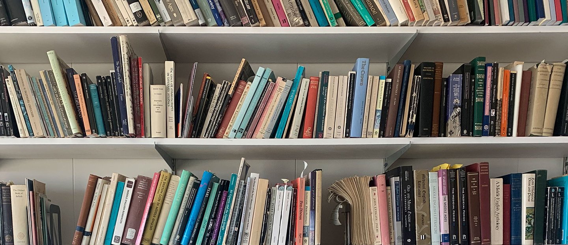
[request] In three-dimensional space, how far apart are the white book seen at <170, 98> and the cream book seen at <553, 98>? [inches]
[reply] 46.9 in.
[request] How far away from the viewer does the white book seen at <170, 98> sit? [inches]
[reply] 63.4 in.
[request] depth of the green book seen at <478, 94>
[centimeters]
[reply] 163.1 cm.
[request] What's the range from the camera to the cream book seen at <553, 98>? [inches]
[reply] 64.9 in.
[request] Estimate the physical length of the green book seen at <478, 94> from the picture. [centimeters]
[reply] 24.4 cm.
